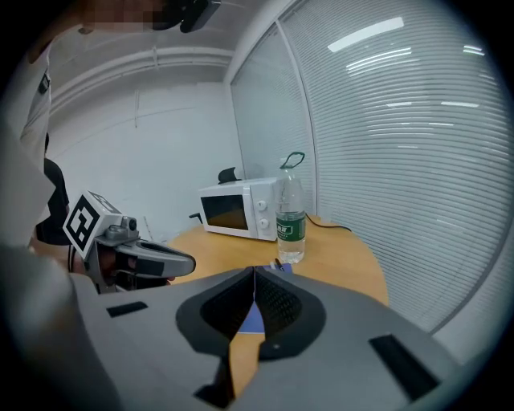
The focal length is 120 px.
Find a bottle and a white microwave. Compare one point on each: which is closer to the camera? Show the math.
Bottle: at (290, 212), depth: about 31.4 cm
White microwave: at (239, 209), depth: about 50.7 cm
Comparison: 31.4 < 50.7
Answer: bottle
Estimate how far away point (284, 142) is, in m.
0.863
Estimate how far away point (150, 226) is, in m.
1.323
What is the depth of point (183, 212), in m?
1.510
